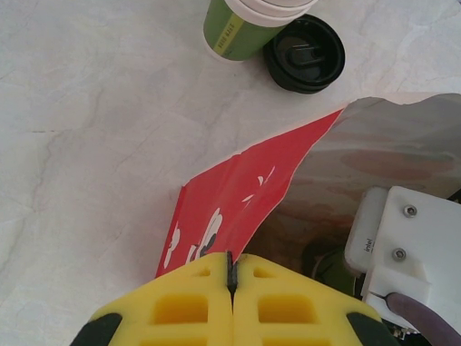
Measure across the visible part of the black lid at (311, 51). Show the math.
True size ≈ 9.0 cm
Edges: (277, 83), (334, 31)
Size in the image = √((334 − 277)² + (83 − 31)²) = 77 px
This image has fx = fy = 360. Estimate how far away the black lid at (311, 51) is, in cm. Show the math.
Depth = focal length × true size / size in the image = 360 × 9.0 / 77 = 42.1 cm
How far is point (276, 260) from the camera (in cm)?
32.3
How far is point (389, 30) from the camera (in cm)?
48.8
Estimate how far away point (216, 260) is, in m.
0.085
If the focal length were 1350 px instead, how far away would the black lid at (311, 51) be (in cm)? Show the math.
Depth = focal length × true size / size in the image = 1350 × 9.0 / 77 = 157.8 cm
